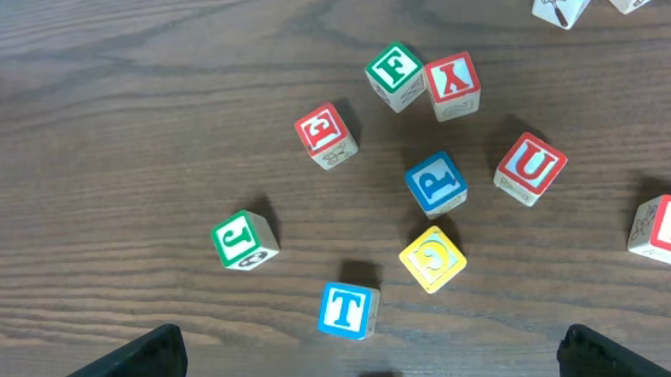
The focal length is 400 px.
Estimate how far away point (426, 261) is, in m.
0.234
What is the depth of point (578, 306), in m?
0.239
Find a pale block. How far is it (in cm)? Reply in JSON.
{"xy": [242, 236], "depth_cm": 26.3}
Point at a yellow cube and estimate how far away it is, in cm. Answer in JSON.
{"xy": [434, 261], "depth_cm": 23.3}
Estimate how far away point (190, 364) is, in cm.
28.5
